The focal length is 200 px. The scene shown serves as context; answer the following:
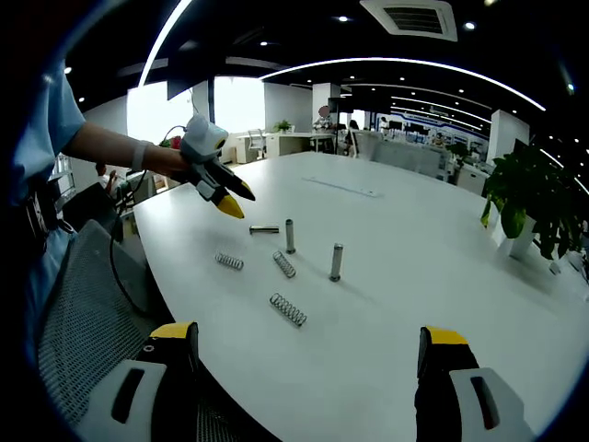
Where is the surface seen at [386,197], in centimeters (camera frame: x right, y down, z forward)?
(26.0, -11.8, 56.3)

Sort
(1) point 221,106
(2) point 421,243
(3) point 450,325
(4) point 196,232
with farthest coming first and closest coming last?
(1) point 221,106 > (4) point 196,232 > (2) point 421,243 > (3) point 450,325

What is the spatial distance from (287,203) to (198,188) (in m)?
0.26

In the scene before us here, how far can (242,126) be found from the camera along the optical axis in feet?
14.03

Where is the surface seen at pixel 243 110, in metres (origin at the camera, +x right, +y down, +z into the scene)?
(-1.535, -3.202, 4.071)

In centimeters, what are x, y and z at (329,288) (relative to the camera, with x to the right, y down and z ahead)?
(3.6, 7.4, 26.2)

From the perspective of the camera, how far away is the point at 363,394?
13.5 centimetres

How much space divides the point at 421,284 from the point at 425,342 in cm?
22.0

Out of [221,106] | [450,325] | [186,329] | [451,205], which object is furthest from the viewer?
[221,106]

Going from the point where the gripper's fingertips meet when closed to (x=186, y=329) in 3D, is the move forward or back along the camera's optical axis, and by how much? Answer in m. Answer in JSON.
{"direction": "back", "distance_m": 0.044}

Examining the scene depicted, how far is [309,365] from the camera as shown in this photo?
168 mm

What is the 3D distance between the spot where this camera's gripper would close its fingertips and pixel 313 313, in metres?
0.11

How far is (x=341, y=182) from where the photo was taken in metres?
0.67

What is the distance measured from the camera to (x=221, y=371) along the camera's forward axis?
15.4cm

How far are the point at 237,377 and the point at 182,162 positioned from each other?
32.6 centimetres

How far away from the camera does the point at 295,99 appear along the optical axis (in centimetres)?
488.9

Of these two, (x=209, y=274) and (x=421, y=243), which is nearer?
(x=209, y=274)

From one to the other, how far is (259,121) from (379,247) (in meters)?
5.36

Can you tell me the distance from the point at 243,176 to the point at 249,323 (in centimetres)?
69.0

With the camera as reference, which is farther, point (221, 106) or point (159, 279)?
point (221, 106)

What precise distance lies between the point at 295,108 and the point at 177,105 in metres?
3.48

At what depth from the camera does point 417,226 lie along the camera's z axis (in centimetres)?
40.8

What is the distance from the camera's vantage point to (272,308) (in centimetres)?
23.2

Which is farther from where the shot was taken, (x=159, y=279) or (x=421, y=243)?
(x=421, y=243)

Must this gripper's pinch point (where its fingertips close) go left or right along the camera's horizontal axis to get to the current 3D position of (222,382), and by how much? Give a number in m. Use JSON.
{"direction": "left", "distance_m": 0.086}

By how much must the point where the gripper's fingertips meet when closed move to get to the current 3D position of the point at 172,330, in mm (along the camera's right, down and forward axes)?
(-73, -12, -48)

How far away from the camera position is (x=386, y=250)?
0.33m
